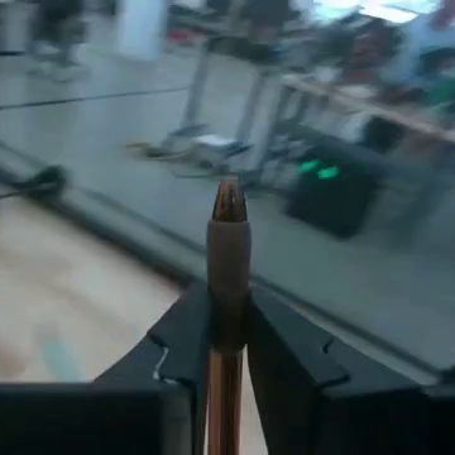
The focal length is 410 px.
What translation, sideways and vertical only, points the jaws at the pen at pixel <226, 253>? Answer in a sentence.
Translate 0.002m to the left and 0.017m up.
